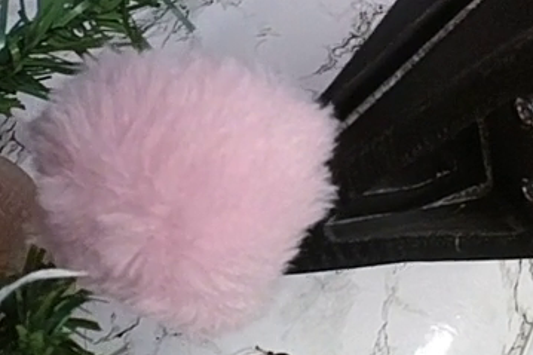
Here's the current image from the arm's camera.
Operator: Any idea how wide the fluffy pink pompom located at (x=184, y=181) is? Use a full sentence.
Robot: The fluffy pink pompom located at (x=184, y=181) is roughly 4.8 centimetres across.
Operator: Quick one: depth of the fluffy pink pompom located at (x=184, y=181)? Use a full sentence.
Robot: The camera sees the fluffy pink pompom located at (x=184, y=181) at a depth of 7.4 centimetres.
